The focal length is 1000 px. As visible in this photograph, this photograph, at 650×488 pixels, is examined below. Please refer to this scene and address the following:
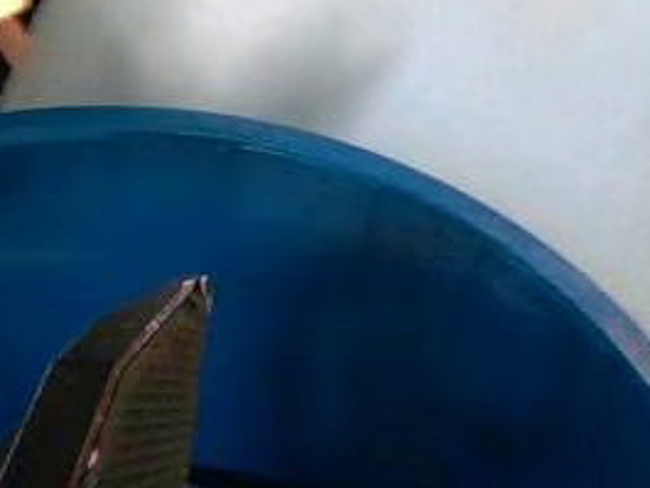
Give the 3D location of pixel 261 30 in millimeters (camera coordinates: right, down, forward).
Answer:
(-22, -77, 358)

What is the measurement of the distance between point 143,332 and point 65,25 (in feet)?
1.022

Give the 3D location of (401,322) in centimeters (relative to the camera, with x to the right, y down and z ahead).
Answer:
(2.4, 2.4, 31.2)

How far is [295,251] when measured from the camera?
12.43 inches

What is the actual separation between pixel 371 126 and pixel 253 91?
4.8cm

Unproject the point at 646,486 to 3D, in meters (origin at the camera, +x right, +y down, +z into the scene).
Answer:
(0.079, 0.060, 0.244)

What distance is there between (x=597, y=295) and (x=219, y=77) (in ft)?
0.548

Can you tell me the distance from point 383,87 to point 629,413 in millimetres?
145

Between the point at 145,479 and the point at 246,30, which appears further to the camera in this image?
the point at 246,30

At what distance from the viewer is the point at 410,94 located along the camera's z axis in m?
0.338

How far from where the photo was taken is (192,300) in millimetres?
107

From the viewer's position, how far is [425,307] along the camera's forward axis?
12.04 inches

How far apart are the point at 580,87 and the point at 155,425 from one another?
0.247 metres

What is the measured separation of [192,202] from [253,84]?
6.9cm

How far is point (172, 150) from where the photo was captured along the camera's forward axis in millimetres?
306

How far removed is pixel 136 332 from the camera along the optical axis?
0.096m

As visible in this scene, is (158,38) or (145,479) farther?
(158,38)

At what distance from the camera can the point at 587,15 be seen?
311 mm

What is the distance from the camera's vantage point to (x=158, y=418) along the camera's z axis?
3.79 inches

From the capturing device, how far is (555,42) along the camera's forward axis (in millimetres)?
316
